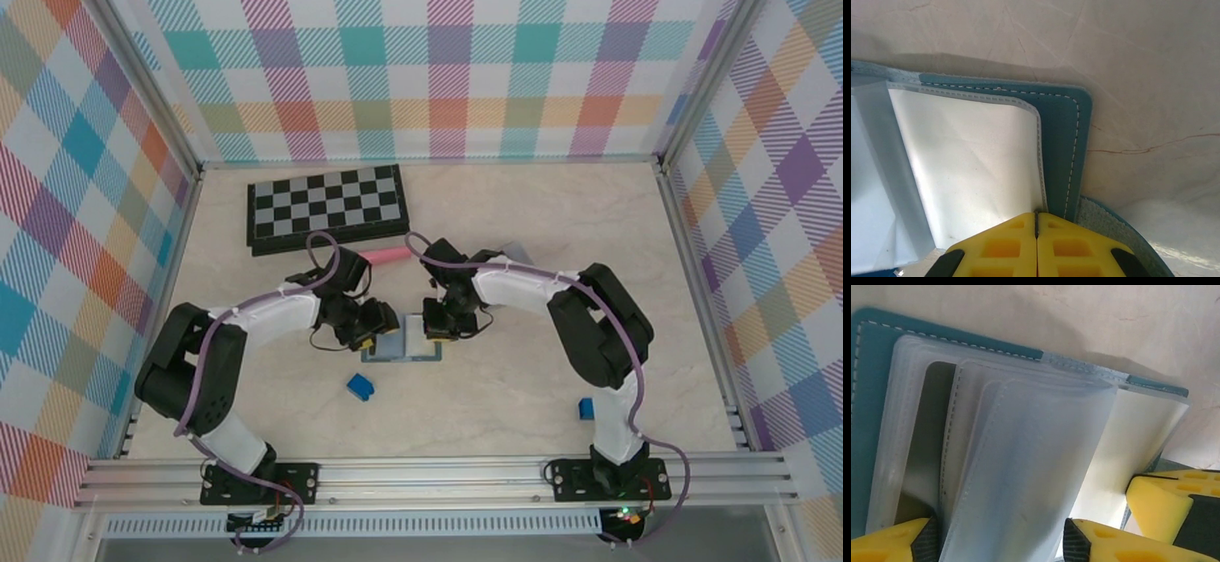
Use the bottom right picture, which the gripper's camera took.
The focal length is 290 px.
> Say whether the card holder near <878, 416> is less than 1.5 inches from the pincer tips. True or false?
False
